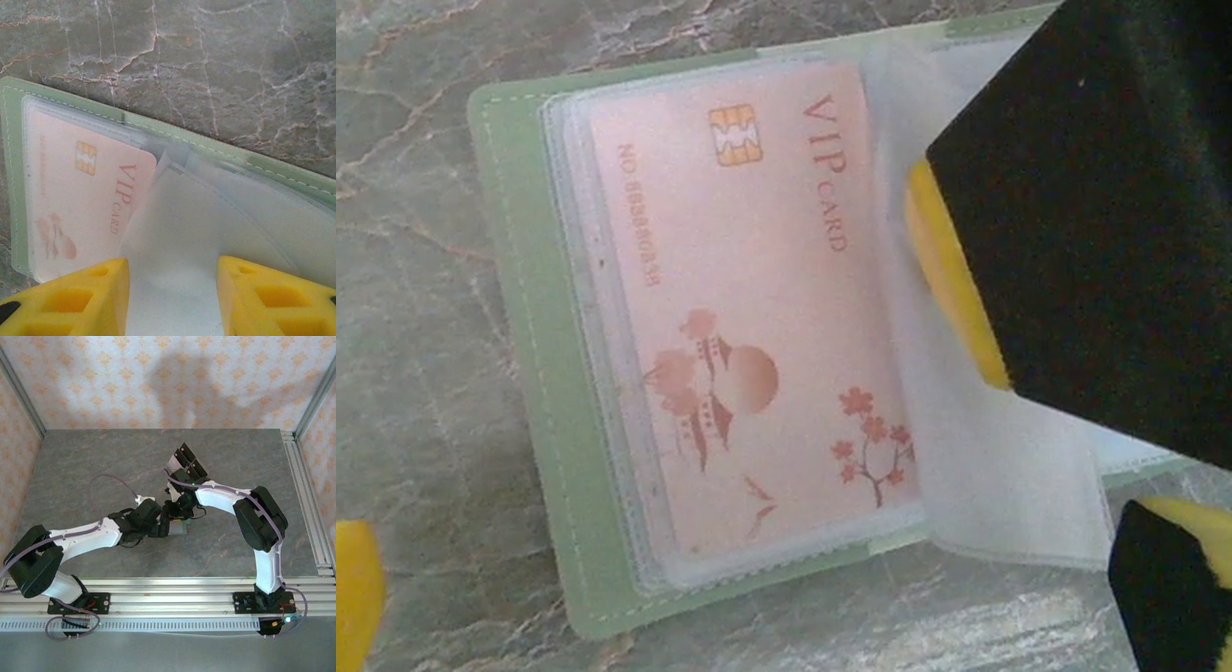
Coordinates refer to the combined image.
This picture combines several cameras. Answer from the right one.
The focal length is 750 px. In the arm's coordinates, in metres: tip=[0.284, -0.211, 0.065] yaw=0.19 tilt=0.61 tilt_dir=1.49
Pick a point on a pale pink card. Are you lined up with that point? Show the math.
Pale pink card: at (744, 316)
Where the gripper would land if lowered straight down: (700, 479)
Offset right in the image ~ 0.008 m
Offset up in the image ~ 0.031 m
Image right, in the arm's axes = (cos(yaw), sin(yaw)) = (cos(0.19), sin(0.19)) = (0.982, 0.189)
Image up, in the arm's axes = (-sin(yaw), cos(yaw)) = (-0.189, 0.982)
Move = offset right * image right + offset up * image up = 0.008 * (0.982, 0.189) + 0.031 * (-0.189, 0.982) = (0.002, 0.032) m
Target = tip + move = (0.284, -0.211) + (0.002, 0.032) = (0.286, -0.179) m
Distance to move = sqrt(0.002**2 + 0.032**2) = 0.032 m
Lined up (within 0.02 m)? 0.032 >= 0.02, so no
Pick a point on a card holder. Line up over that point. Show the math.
Card holder: at (527, 374)
Where the gripper would land if lowered straight down: (700, 479)
Offset right in the image ~ -0.033 m
Offset up in the image ~ 0.021 m
Image right, in the arm's axes = (cos(yaw), sin(yaw)) = (cos(0.19), sin(0.19)) = (0.982, 0.189)
Image up, in the arm's axes = (-sin(yaw), cos(yaw)) = (-0.189, 0.982)
Move = offset right * image right + offset up * image up = -0.033 * (0.982, 0.189) + 0.021 * (-0.189, 0.982) = (-0.036, 0.014) m
Target = tip + move = (0.284, -0.211) + (-0.036, 0.014) = (0.248, -0.197) m
Distance to move = sqrt((-0.036)**2 + 0.014**2) = 0.039 m
Already lined up (within 0.02 m)? 0.039 >= 0.02, so no
